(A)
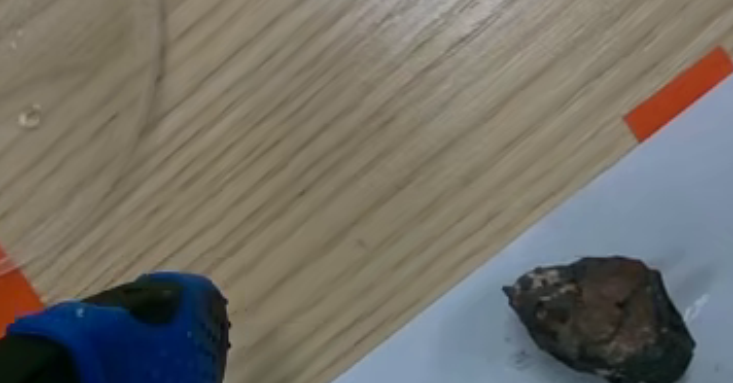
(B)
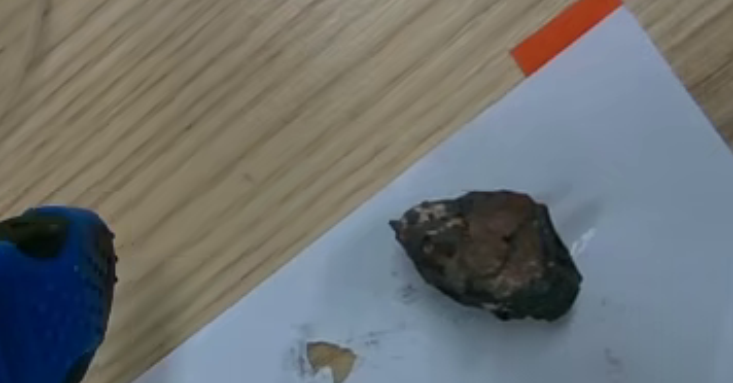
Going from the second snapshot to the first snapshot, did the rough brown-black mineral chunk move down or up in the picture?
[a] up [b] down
b
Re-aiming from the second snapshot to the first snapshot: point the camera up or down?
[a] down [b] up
b
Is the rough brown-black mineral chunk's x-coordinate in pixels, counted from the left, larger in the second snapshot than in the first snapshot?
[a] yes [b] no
b
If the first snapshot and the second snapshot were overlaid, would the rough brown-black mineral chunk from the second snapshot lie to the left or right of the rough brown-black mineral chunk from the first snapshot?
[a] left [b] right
a
